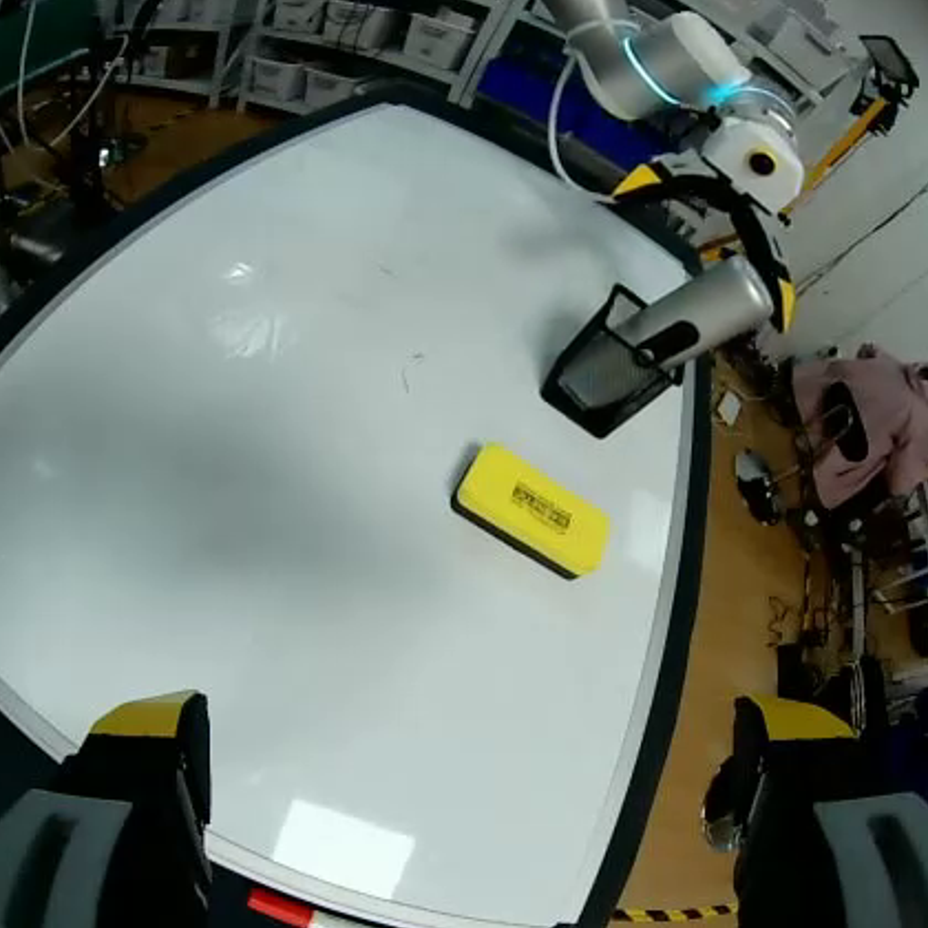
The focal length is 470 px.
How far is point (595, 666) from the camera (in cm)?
31.1
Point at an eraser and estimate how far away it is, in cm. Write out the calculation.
Pixel: (531, 509)
Endpoints: (464, 468), (602, 556)
Size in the image = √((602 - 464)² + (556 - 468)²) = 164 px
Real size ≈ 11.4 cm
Distance from the camera = focal length · real size / size in the image = 470 · 11.4 / 164 = 32.7 cm
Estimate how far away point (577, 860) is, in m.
0.25
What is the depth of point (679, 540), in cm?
38.9
